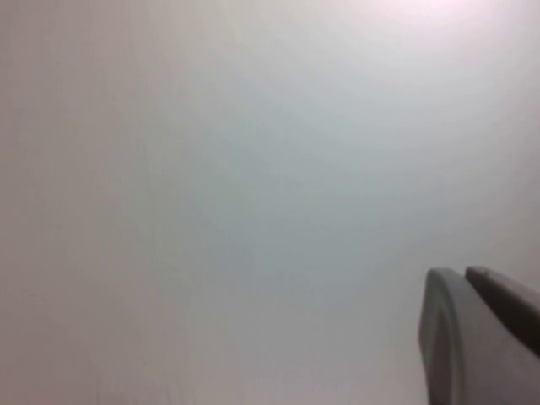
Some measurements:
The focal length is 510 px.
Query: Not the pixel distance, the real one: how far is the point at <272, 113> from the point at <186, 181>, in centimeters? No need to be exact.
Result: roughly 13 centimeters
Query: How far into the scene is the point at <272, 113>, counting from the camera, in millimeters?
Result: Roughly 586 millimeters.
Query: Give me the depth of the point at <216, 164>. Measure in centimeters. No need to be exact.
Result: I'd say 59 centimeters.
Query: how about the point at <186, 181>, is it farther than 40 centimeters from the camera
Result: Yes
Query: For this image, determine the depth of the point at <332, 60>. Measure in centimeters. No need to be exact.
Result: The depth is 59 centimeters.
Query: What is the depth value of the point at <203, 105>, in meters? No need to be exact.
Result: It's 0.58 meters away.
